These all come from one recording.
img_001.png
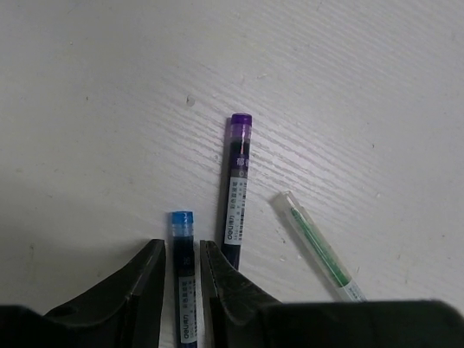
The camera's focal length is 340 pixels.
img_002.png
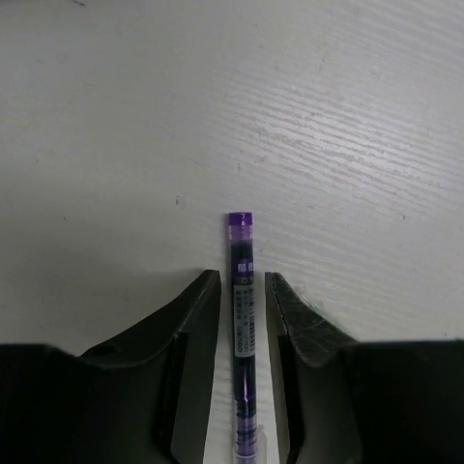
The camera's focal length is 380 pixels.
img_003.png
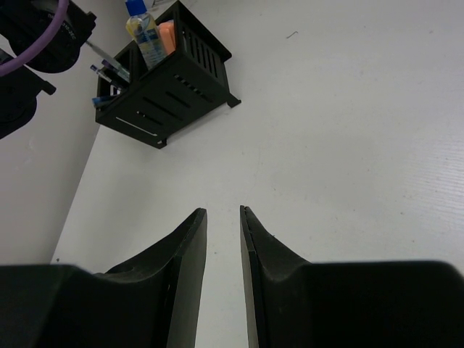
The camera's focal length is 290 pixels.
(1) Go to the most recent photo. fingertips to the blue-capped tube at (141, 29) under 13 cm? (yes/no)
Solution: No
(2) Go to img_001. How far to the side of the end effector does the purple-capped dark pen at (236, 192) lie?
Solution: 2.5 cm to the right
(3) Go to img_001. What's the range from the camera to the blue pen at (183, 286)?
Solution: Around 15.1 cm
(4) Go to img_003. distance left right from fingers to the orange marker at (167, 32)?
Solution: 8.0 cm to the left
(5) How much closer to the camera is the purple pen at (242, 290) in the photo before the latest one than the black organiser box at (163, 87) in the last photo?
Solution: 24.1 cm
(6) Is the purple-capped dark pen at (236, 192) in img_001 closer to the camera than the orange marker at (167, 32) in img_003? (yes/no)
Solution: Yes
